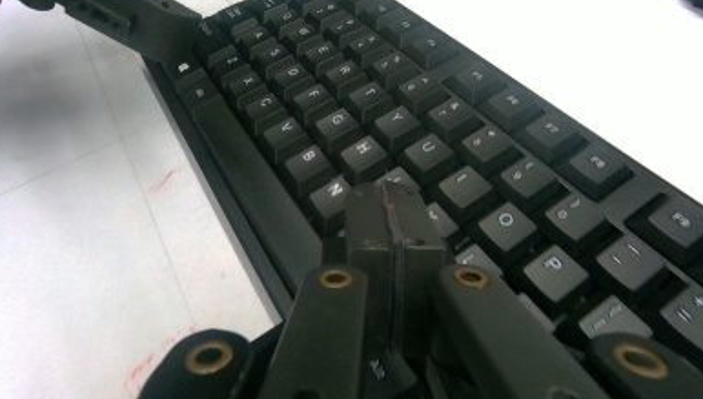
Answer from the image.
**Question:** Judging from the image, how far is the keys at pixel (359, 84) from pixel (230, 132) in inches? Just the number.
**Answer:** 2.3

**Question:** For this image, determine the depth of the keys at pixel (359, 84). (in inches) Just the number.
**Answer:** 6.7

**Question:** What's the z-distance of pixel (159, 270) from the camera in inches? Just the number.
**Answer:** 5.9

**Question:** distance camera pixel (498, 113)
(in inches) Just the number.
**Answer:** 6.0

**Question:** For this image, determine the depth of pixel (605, 161). (in inches) Just the number.
**Answer:** 5.3

